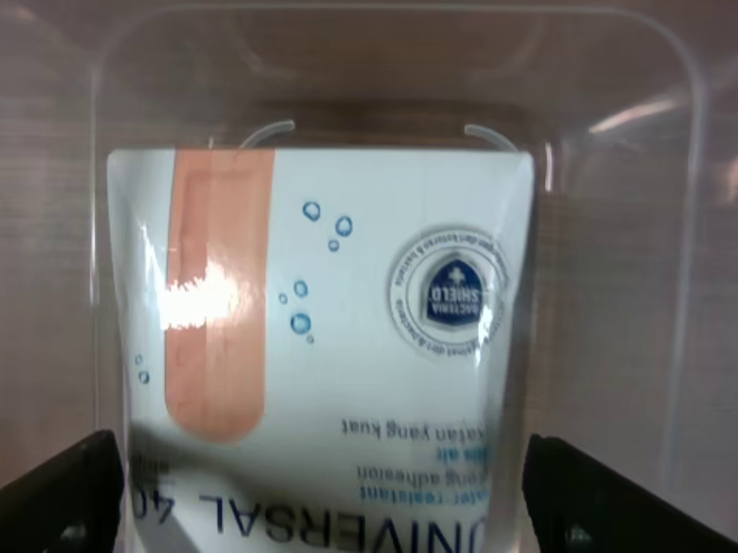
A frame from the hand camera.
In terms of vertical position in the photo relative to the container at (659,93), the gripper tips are further down.
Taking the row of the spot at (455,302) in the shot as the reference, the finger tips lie below it.
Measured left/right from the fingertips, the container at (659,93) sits 10.5cm right.
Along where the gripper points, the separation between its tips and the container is 10.1cm.
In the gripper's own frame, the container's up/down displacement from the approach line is 5.6cm up.
